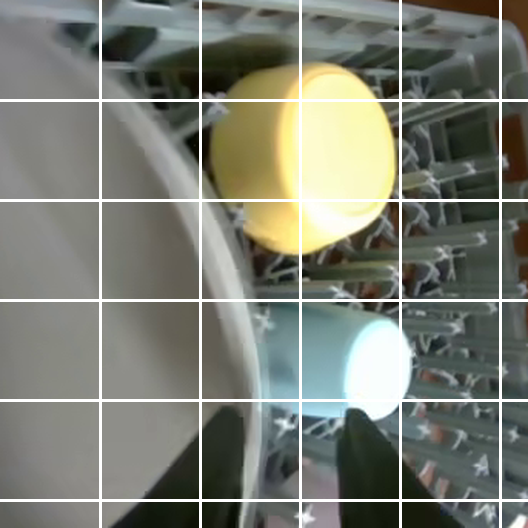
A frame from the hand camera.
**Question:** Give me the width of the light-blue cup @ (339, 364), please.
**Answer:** About 3.2 in across.

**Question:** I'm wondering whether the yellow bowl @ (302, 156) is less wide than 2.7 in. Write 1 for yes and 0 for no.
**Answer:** 0

